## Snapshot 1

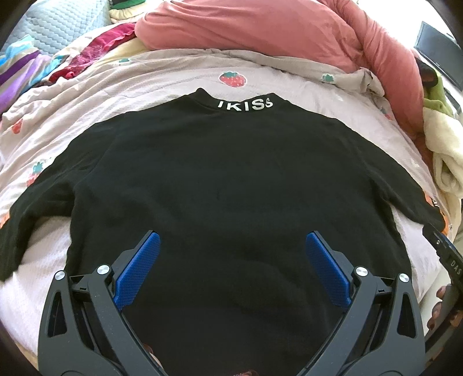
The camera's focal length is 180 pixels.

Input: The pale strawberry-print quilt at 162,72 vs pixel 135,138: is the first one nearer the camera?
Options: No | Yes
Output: No
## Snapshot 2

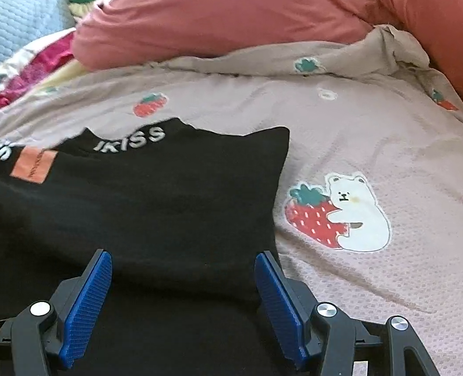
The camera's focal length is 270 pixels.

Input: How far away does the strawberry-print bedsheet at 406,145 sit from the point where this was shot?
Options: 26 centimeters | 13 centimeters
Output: 26 centimeters
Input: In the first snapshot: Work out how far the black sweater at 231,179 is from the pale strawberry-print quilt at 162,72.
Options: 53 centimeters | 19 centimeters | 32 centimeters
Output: 32 centimeters
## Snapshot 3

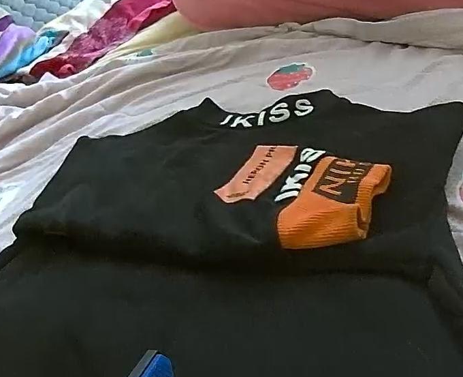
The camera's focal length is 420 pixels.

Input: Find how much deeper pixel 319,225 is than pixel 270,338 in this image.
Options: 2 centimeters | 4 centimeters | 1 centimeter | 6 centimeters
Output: 4 centimeters
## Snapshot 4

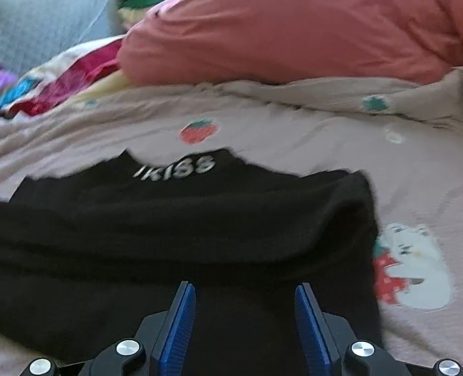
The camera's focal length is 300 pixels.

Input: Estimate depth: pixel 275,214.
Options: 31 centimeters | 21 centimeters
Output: 21 centimeters
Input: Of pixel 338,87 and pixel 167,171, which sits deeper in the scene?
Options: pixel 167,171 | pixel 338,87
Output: pixel 338,87
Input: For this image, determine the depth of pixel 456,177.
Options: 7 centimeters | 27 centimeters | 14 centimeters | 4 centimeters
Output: 27 centimeters
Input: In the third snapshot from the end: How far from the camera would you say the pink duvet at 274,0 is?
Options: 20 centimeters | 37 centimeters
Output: 37 centimeters
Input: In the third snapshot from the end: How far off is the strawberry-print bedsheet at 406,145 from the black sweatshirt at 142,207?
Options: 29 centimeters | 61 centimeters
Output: 29 centimeters
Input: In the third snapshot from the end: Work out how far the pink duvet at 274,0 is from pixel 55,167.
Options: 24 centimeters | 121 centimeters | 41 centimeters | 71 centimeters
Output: 41 centimeters
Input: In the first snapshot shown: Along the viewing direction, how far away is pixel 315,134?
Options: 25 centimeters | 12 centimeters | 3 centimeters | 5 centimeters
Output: 25 centimeters
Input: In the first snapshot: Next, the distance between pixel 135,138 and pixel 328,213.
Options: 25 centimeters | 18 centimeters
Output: 25 centimeters
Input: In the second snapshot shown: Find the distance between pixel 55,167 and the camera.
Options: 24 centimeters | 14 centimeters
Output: 24 centimeters
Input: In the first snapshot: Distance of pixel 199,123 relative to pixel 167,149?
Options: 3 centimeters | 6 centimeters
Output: 6 centimeters
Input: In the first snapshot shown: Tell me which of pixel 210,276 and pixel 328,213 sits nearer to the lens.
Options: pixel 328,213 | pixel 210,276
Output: pixel 210,276
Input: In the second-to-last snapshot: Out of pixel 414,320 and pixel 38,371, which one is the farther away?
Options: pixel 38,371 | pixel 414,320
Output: pixel 38,371
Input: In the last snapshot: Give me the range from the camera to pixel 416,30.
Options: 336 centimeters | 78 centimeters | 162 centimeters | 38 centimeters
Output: 38 centimeters
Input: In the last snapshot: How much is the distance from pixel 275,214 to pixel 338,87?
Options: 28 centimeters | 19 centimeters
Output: 28 centimeters
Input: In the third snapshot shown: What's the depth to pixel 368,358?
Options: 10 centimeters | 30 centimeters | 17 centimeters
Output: 17 centimeters
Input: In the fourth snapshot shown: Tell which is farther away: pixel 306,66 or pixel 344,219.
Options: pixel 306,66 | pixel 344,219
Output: pixel 306,66
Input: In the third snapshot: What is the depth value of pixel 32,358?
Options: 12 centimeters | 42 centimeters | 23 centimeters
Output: 23 centimeters
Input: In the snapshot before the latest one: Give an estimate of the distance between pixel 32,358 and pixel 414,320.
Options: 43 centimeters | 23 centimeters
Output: 23 centimeters
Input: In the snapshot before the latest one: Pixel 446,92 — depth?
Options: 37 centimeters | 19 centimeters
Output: 37 centimeters
